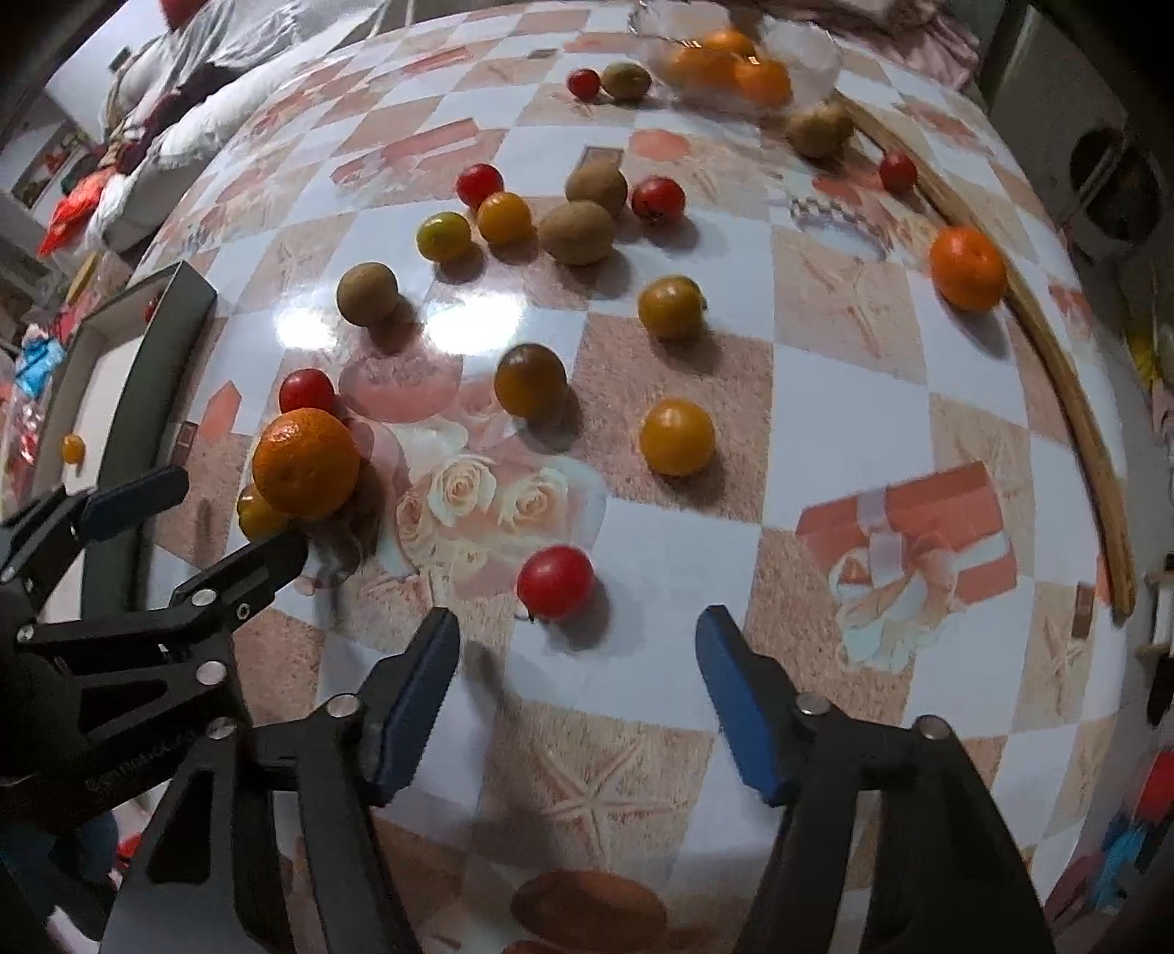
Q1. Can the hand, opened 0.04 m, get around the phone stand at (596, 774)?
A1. I can't spot any phone stand.

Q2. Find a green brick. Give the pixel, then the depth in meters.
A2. I can't find the green brick in this picture.

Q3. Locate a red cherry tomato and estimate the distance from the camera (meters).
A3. (556, 583), 0.114 m

